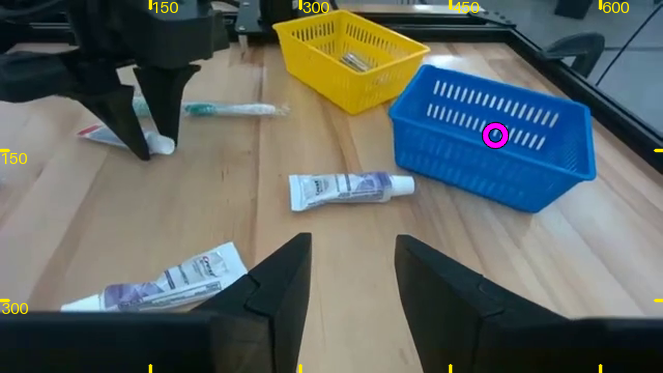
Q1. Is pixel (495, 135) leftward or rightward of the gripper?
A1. Right

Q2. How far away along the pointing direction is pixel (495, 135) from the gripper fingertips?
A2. 24.2 centimetres

